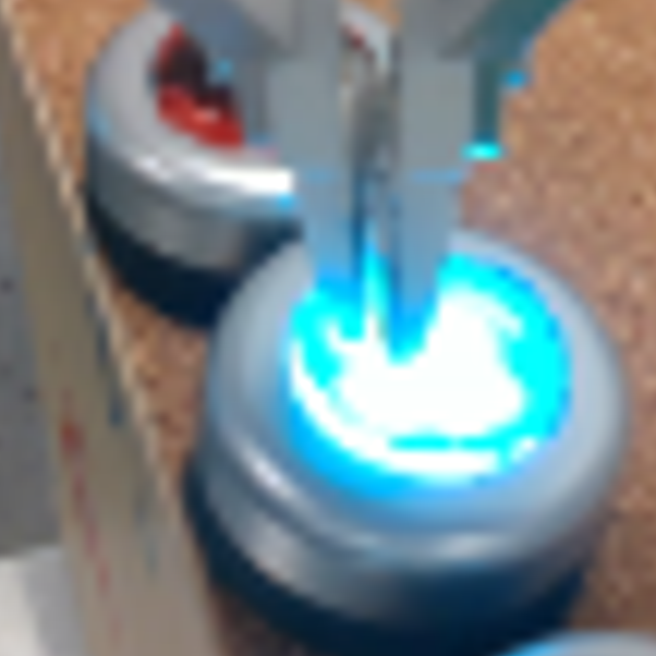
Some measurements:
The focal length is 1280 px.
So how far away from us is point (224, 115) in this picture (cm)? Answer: 23.5
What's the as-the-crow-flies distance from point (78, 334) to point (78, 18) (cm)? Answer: 7.8
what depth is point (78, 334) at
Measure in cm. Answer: 32.4
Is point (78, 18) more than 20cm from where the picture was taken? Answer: yes
